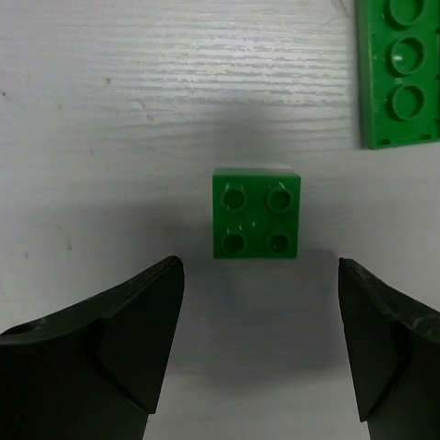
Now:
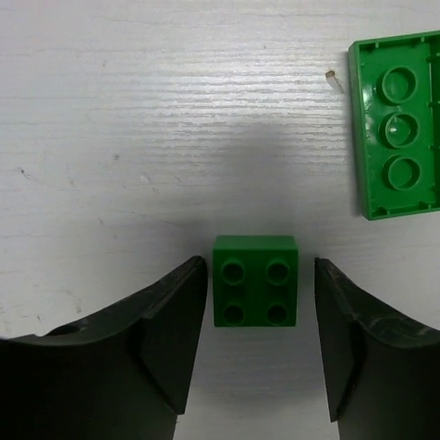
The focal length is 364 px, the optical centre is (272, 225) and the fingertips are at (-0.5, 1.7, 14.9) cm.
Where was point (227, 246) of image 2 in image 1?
[228, 173]
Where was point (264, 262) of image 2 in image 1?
[266, 190]
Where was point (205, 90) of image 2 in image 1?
[203, 8]
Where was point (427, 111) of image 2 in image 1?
[434, 37]
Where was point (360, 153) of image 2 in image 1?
[364, 81]
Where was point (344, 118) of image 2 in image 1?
[348, 44]
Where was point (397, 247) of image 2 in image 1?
[398, 180]
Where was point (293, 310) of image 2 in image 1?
[294, 239]
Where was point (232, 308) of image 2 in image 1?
[232, 236]
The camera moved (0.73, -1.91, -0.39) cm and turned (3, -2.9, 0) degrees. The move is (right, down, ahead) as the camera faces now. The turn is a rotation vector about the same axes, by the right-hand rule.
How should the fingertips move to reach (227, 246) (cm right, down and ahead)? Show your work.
Match in image 1: (228, 173)
Lens distortion: small
Without the rotation = (228, 173) rotated by (-3, 2.9, 0) degrees = (247, 193)
Parallax in y = 193 - 246 = -53 px
Pixels from centre = 193 - 225 = -32 px
Depth = (focal length * move down - pixels from centre * move ahead) / parallax = (364 * (-1.91) - (-32) * (-0.39)) / (-53) = (-695.24 - 12.48) / (-53) = -707.72 / (-53) = 13.4 cm
Right of the camera = (x - centre x) * depth / focal length = (227 - 272) * 13.4 / 364 = -1.7 cm
Down from the camera = (y - centre y) * depth / focal length = (246 - 225) * 13.4 / 364 = 0.8 cm
From the fingertips = (right, down, depth) - fingertips = (-1.7, 0.8, 13.4) - (-0.5, 1.7, 14.9) = (-1.2, -0.9, -1.5) cm
Between the fingers? maybe
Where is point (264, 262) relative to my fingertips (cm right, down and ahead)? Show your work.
Match in image 1: (266, 190)
Lens distortion: small
Without the rotation = (266, 190) rotated by (-3, 2.9, 0) degrees = (284, 209)
Parallax in y = 209 - 262 = -53 px
Pixels from centre = 209 - 225 = -16 px
Depth = (focal length * move down - pixels from centre * move ahead) / parallax = (364 * (-1.91) - (-16) * (-0.39)) / (-53) = (-695.24 - 6.24) / (-53) = -701.48 / (-53) = 13.2 cm
Right of the camera = (x - centre x) * depth / focal length = (264 - 272) * 13.2 / 364 = -0.3 cm
Down from the camera = (y - centre y) * depth / focal length = (262 - 225) * 13.2 / 364 = 1.3 cm
From the fingertips = (right, down, depth) - fingertips = (-0.3, 1.3, 13.2) - (-0.5, 1.7, 14.9) = (0.2, -0.4, -1.7) cm
Between the fingers? maybe
